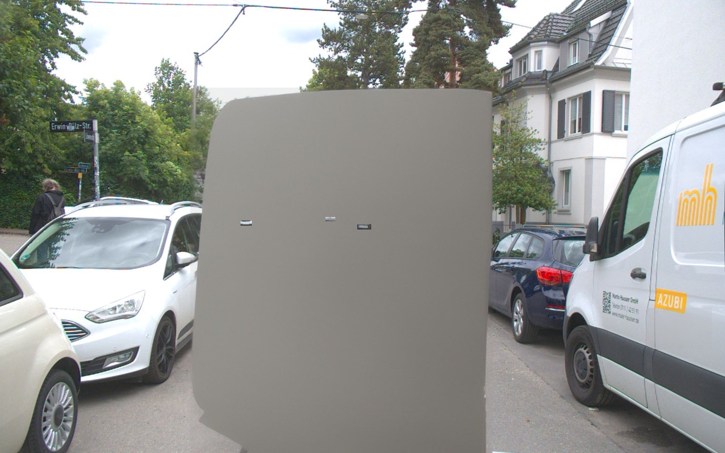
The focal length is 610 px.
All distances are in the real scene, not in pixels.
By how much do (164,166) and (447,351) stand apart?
22.9 m

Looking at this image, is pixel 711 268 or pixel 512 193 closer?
pixel 711 268

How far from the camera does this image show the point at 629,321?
4.61m

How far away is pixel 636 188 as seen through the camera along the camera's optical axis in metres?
4.75

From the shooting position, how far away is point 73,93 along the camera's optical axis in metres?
26.0

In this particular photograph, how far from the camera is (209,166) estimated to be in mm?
32593

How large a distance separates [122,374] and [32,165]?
73.3 ft

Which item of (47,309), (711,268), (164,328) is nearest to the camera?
(711,268)

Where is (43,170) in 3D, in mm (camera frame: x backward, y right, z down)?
(-25124, -13388, -2037)

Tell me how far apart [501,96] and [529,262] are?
87.5 ft

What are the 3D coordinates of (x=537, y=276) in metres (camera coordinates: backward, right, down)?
(-7.81, 2.16, 0.65)

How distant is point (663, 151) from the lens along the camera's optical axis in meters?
4.34

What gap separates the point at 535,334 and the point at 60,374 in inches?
227

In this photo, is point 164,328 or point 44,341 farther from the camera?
point 164,328

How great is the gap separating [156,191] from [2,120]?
18.6m

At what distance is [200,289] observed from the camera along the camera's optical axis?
6.98m

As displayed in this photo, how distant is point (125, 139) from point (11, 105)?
18.5 metres

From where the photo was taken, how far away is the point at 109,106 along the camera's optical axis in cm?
2712

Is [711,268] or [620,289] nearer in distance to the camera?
[711,268]

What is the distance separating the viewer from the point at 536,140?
2761 centimetres

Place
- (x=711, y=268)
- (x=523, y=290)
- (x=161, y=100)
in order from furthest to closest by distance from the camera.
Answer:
(x=161, y=100), (x=523, y=290), (x=711, y=268)

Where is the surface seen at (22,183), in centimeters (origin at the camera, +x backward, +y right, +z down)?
(-2440, -1386, -150)

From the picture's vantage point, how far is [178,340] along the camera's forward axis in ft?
20.2
